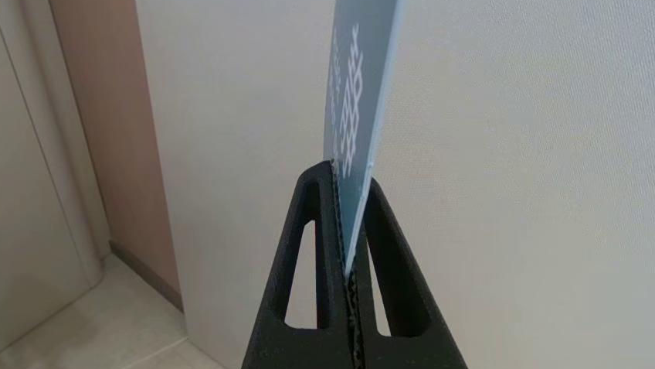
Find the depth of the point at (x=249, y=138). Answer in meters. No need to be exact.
0.58 m

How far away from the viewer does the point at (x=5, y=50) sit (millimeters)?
742 mm

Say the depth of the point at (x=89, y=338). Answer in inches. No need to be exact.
39 in

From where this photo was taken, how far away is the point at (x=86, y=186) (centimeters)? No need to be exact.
103 cm

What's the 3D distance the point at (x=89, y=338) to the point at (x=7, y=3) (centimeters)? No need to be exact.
65 cm

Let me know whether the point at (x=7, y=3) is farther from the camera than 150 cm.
nope

